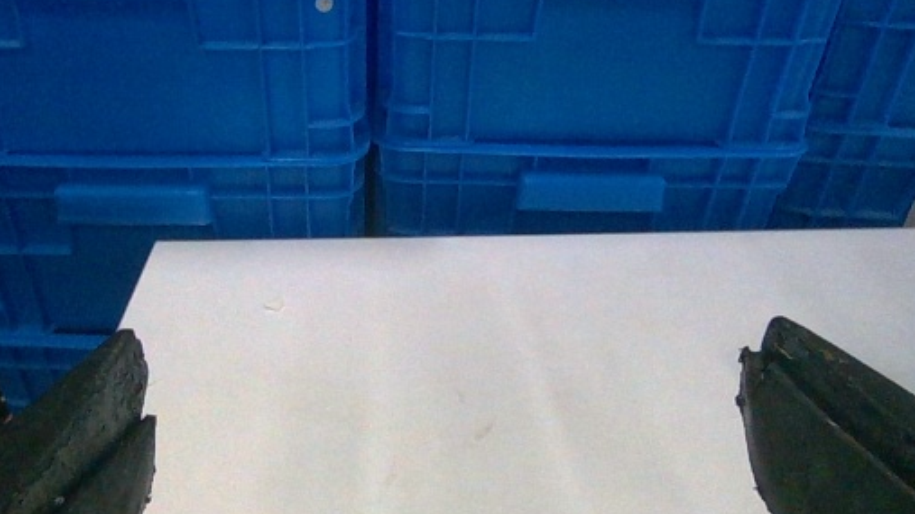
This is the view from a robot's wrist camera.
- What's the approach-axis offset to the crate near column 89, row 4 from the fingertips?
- ~14.0 in
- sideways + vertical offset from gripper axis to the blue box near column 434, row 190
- Right by 1.2 in, down by 7.8 in
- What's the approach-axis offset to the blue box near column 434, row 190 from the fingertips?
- ~15.2 in
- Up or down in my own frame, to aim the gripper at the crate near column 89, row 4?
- Down
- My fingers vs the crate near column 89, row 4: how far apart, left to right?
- Left by 7.1 in
